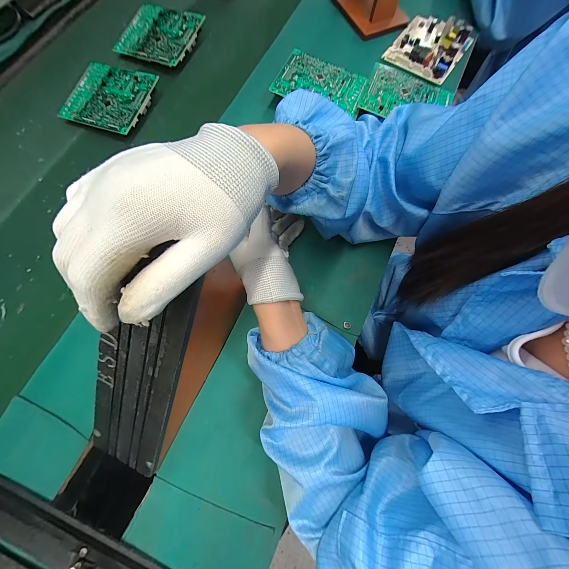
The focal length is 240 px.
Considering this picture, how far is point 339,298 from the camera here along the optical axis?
32.8 centimetres

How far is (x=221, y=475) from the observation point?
0.276 m

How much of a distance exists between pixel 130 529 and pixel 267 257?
324 mm

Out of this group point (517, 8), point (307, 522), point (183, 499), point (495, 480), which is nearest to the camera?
point (495, 480)

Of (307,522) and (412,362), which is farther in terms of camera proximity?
(412,362)

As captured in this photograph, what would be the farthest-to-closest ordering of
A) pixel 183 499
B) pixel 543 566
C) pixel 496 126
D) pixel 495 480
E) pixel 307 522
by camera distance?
pixel 183 499 → pixel 307 522 → pixel 496 126 → pixel 495 480 → pixel 543 566

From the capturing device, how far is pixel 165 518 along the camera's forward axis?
0.856ft

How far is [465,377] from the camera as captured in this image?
189 mm

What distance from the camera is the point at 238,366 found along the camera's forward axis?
1.009ft

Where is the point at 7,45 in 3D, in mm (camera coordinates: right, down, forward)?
(-503, -434, 444)

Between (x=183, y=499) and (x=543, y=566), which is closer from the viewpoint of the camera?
(x=543, y=566)

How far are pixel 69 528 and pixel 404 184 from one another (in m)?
0.498

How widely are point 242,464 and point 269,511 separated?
5.4 centimetres

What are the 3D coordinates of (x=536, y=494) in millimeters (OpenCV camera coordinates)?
(129, 108, 125)

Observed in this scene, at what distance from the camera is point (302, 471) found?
221mm

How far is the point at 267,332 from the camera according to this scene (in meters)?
0.251

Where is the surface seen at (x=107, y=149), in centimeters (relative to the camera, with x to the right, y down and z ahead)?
(-29.5, -22.6, 40.8)

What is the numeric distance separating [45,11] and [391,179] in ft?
2.432

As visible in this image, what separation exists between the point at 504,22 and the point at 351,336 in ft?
1.953

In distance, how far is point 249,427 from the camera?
28.7cm

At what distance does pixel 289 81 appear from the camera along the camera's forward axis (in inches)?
15.44

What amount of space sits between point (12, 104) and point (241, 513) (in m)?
0.708

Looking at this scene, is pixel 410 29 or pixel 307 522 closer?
pixel 307 522
